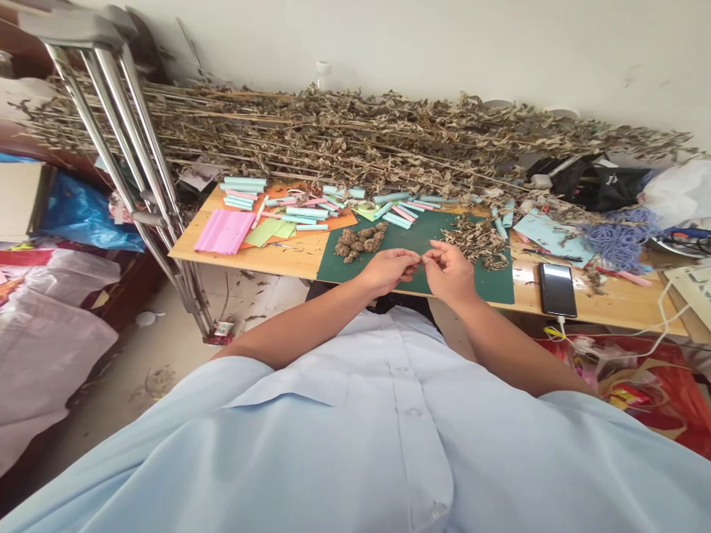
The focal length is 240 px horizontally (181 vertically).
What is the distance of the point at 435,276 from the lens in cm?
40.2

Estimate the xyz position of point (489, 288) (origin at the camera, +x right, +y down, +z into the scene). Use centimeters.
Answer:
(30.8, 6.6, 53.2)

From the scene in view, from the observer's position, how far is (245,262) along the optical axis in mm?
535

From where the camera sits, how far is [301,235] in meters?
0.570

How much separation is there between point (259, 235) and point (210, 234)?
0.105m

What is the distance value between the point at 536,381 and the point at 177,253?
740mm

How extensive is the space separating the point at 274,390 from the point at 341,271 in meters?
0.342

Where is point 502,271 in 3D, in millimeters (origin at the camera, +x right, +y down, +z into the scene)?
(347, 16, 547)

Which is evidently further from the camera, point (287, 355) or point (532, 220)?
point (532, 220)

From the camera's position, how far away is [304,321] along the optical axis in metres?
0.365

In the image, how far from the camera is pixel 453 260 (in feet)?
1.286

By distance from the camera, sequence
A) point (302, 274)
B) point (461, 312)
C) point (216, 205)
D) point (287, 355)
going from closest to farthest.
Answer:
point (287, 355) < point (461, 312) < point (302, 274) < point (216, 205)

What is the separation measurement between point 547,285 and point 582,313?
0.112m

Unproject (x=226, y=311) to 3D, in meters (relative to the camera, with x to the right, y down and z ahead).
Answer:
(-0.634, 0.294, 1.172)

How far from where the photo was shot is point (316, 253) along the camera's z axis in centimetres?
54.6

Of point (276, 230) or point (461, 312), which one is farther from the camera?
point (276, 230)

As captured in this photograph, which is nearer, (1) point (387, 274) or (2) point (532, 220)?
(1) point (387, 274)

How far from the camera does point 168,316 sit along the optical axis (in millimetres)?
1167

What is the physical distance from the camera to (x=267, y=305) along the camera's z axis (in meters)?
1.177

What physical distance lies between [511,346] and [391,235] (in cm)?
37.5

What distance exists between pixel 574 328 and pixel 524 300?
1010mm

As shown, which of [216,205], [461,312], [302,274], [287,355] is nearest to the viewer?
[287,355]

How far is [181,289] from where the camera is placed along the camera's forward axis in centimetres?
86.0
